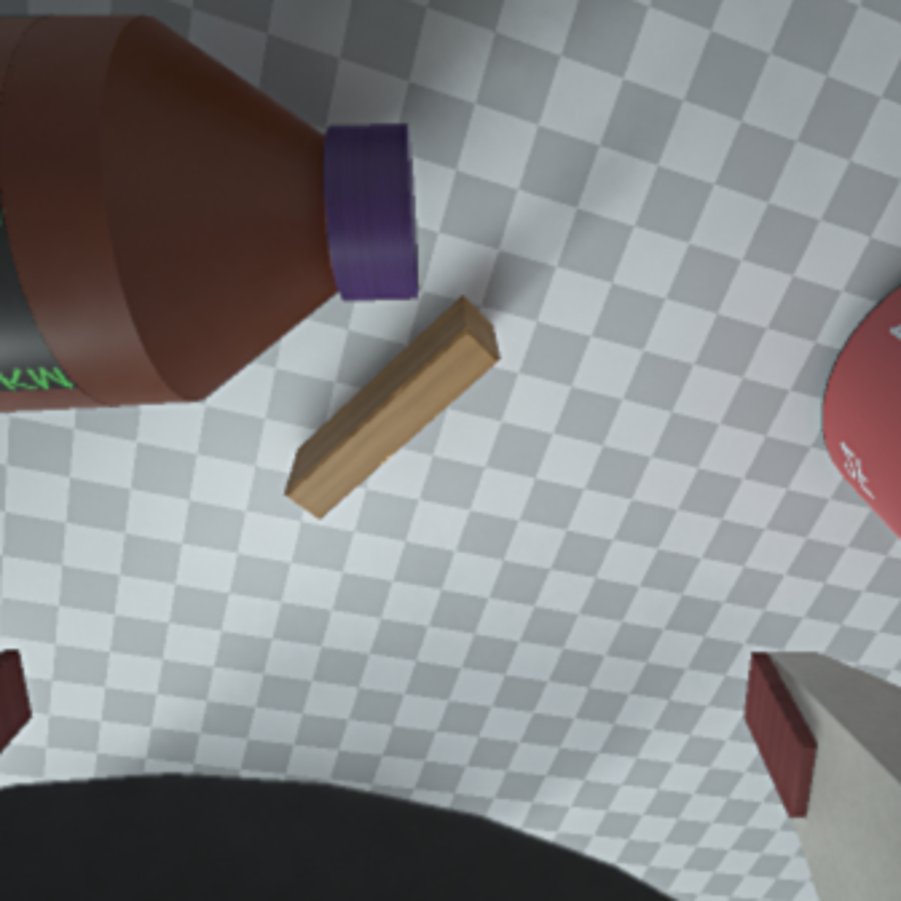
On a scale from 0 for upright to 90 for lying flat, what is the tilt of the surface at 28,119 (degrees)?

52°

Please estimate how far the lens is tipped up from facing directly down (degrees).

31°

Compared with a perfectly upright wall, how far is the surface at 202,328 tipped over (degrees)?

47°

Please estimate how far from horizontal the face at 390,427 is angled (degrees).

0°

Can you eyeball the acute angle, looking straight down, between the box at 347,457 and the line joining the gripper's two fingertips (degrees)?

43°

